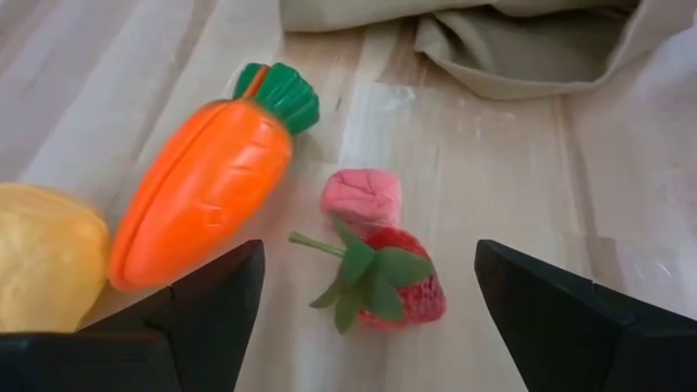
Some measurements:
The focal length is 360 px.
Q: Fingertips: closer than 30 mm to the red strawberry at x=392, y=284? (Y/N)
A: Y
